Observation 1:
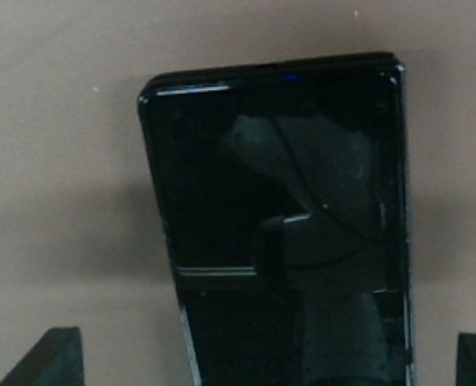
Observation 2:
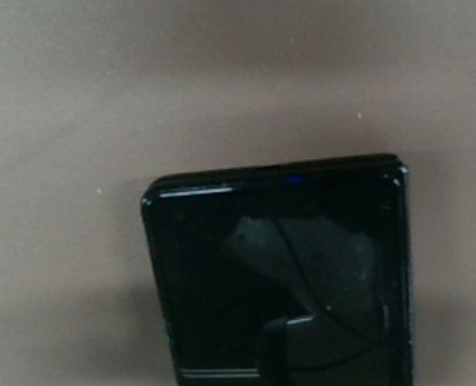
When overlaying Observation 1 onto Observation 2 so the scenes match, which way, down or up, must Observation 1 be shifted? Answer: Down
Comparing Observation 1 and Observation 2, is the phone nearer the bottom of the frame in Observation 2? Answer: Yes
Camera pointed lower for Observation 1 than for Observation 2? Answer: Yes
